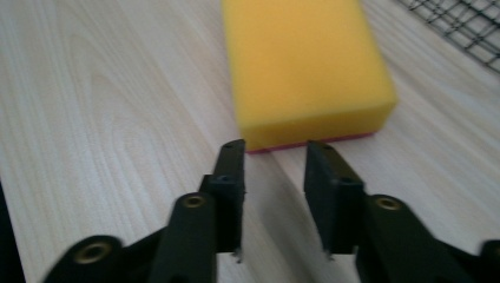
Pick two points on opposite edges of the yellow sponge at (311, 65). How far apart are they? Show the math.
True span ≈ 6.8 cm
Endpoints: (232, 76), (380, 57)
Apparent span = √((380 − 232)² + (76 − 57)²) = 149 px
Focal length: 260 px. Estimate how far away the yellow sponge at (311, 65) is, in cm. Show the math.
Distance from the camera = focal length × true span ÷ apparent span = 260 × 6.8 ÷ 149 = 11.9 cm
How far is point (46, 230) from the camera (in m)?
0.130
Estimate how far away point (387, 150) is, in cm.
12.8
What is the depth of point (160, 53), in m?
0.164
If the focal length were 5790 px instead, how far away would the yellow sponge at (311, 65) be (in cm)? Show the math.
Distance from the camera = focal length × true span ÷ apparent span = 5790 × 6.8 ÷ 149 = 264.2 cm
